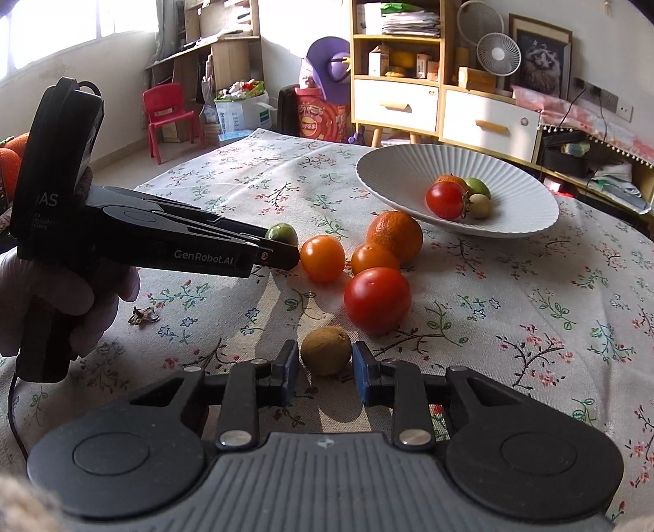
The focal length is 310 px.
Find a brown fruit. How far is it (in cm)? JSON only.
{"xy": [326, 350], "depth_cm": 14.0}
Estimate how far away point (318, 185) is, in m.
0.340
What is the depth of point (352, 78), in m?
1.043
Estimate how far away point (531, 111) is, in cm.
73.7
